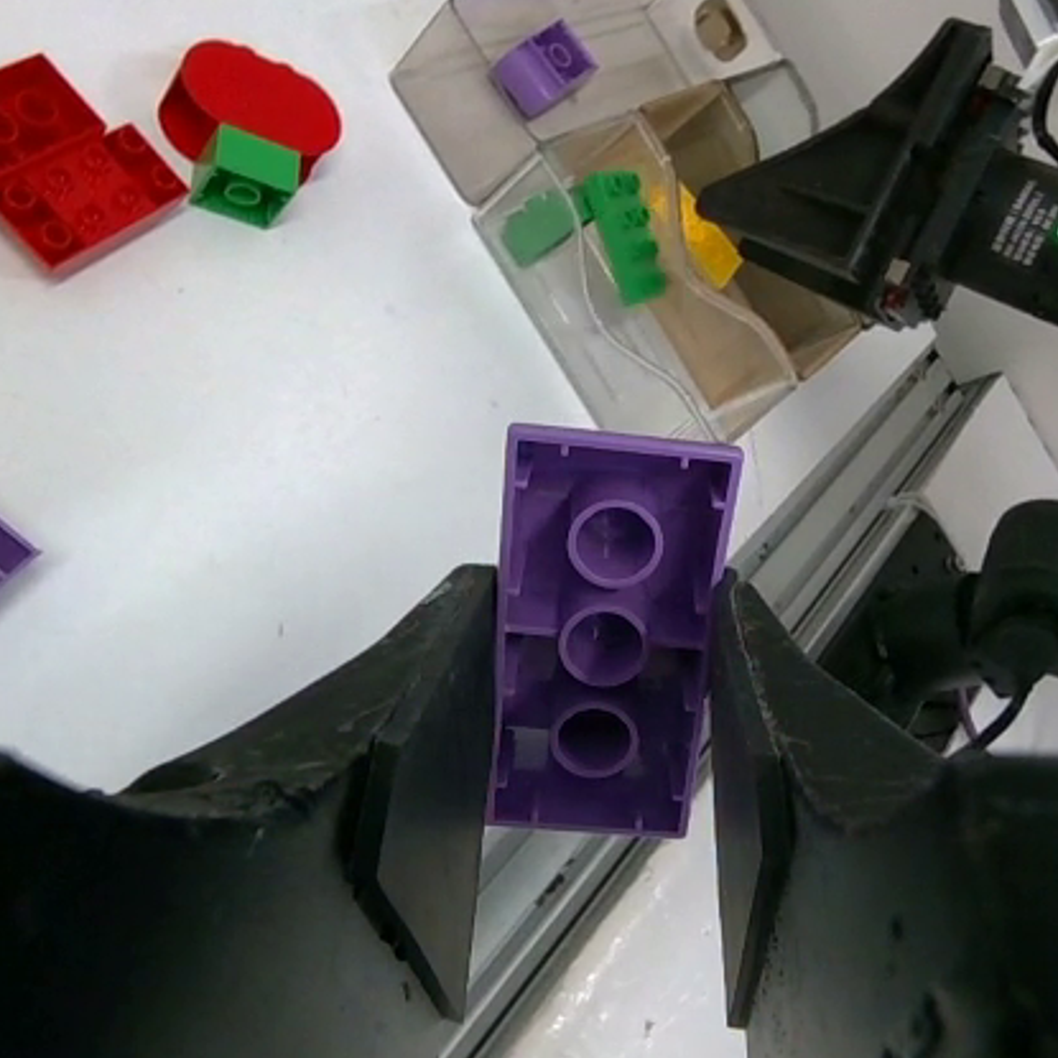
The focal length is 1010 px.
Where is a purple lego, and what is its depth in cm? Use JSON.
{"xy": [613, 516], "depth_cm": 14.0}
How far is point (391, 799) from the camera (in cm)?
8.2
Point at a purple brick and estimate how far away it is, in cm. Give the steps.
Location: (539, 70)
Edge pixels: (523, 41), (564, 96)
Size in pixels = sqrt((564 - 523)**2 + (96 - 41)**2) = 69 px
True size ~ 3.4 cm
Depth = focal length * true size / size in pixels = 1010 * 3.4 / 69 = 49.8 cm
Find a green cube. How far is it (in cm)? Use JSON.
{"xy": [246, 177], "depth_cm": 37.7}
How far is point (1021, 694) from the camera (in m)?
0.52
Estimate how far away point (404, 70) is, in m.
0.48
